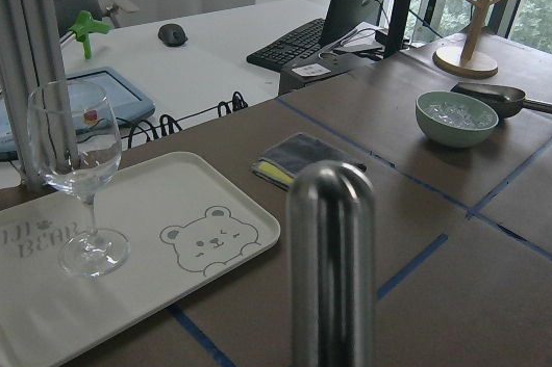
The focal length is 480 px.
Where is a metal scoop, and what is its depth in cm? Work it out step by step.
Location: (507, 101)
Edges: (513, 114), (517, 88)
Apparent size = sqrt((517 - 513)**2 + (114 - 88)**2) = 26 px
Physical size ~ 4.6 cm
Depth = focal length * physical size / apparent size = 480 * 4.6 / 26 = 84.9 cm
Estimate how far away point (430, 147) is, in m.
0.715
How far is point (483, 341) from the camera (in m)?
0.471
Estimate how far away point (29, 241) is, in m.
0.475
